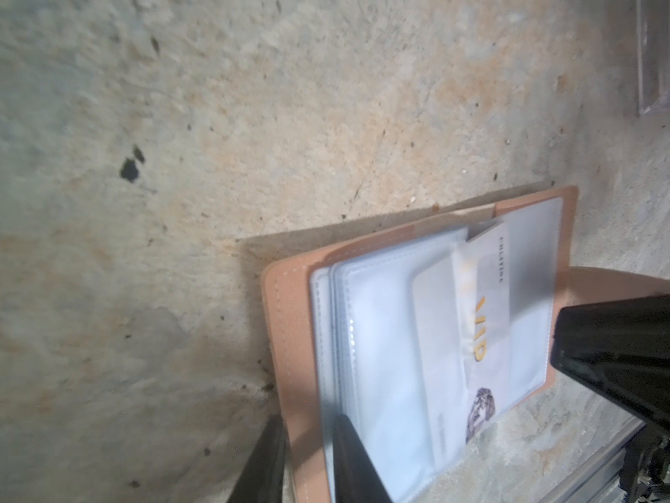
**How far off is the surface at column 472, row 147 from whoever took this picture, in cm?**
About 11.9 cm.

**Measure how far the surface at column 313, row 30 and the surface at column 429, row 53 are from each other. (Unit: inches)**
Somewhere around 1.7 in.

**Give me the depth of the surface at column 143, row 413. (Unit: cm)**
It's 7.0 cm away.

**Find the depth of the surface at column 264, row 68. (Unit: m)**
That's 0.075 m.

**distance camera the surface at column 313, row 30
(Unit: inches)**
3.2 in.

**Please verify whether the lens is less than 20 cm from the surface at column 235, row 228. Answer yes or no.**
Yes.

